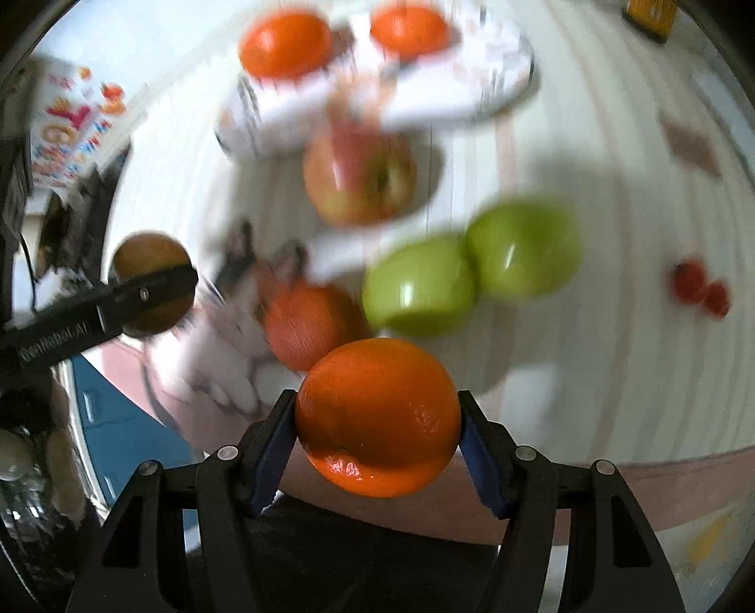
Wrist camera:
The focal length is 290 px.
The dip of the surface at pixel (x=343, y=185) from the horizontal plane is 45°.
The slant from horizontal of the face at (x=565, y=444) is 0°.
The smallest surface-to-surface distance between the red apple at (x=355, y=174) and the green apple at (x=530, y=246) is 4.1 centimetres.
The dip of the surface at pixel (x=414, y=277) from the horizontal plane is 5°.
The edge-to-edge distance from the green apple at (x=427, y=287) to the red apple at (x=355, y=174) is 2.7 centimetres.
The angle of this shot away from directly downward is 20°.
